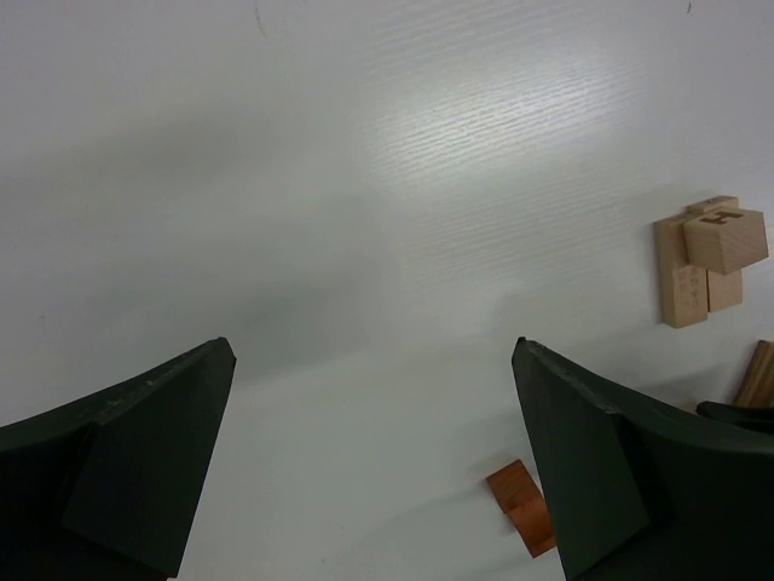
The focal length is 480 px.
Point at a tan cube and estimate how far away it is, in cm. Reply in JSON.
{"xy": [727, 241], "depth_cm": 27.5}
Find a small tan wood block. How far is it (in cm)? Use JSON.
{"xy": [683, 281], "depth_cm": 31.2}
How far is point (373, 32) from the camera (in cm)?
25.9
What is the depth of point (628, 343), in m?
0.34
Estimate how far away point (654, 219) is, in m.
0.31
